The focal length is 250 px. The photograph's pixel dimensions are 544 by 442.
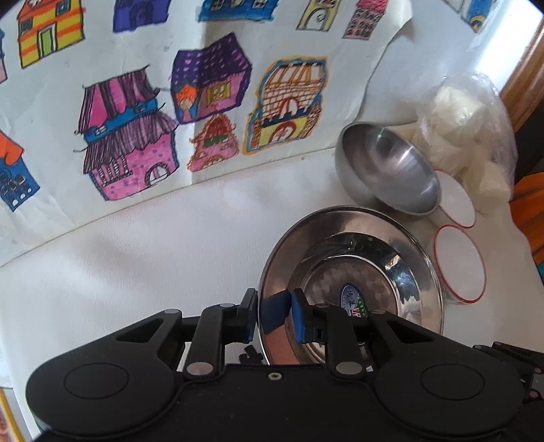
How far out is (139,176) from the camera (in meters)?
0.186

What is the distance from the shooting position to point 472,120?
215mm

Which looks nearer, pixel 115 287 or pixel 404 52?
pixel 115 287

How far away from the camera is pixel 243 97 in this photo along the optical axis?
0.597 ft

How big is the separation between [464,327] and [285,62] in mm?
313

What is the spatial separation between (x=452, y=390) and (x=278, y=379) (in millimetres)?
46

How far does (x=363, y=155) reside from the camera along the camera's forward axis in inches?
9.62

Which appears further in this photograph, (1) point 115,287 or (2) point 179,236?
(2) point 179,236

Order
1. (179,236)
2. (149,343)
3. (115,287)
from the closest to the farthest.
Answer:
1. (149,343)
2. (115,287)
3. (179,236)

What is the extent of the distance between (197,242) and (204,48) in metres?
0.143

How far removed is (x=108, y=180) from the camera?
0.169 m

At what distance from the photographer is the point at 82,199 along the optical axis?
0.537 feet

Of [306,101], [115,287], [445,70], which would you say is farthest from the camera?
[445,70]

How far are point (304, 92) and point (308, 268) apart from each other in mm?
155

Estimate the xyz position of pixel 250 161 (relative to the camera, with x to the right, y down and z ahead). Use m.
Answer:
(-0.021, -0.058, 0.241)

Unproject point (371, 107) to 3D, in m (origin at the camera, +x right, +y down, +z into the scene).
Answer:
(0.123, -0.143, 0.277)

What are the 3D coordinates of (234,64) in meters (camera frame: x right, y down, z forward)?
(-0.026, -0.110, 0.152)

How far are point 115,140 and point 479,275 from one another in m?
0.357

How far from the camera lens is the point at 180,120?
16.8 cm

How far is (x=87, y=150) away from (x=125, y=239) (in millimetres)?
79

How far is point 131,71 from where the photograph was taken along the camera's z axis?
11.5cm

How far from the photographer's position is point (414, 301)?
0.561 feet

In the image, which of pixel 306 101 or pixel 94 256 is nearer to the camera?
pixel 94 256
